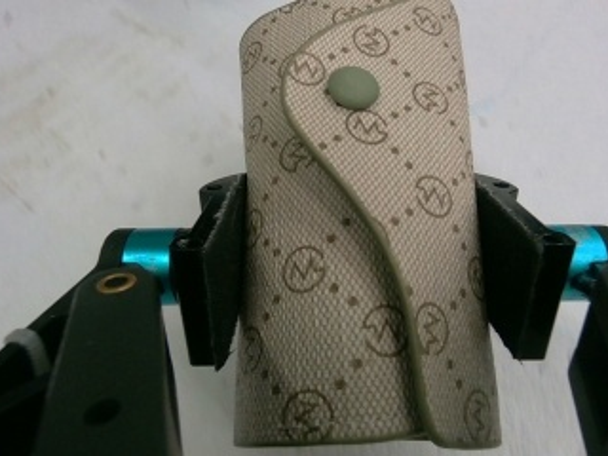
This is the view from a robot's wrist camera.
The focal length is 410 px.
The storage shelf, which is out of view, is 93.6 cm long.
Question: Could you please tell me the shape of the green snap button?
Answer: Round, like a small dome

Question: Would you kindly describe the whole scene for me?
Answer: A patterned beige item with a curved flap and a snap fastener sits between the two black jaws of a gripper. The gripper has shiny teal parts on both sides, and the background is a plain, pale surface.

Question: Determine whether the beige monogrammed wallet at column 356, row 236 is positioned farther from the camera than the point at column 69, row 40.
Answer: no

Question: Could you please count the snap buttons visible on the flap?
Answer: There is one snap button visible on the flap.

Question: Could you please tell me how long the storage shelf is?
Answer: The storage shelf is 93.6 cm long.

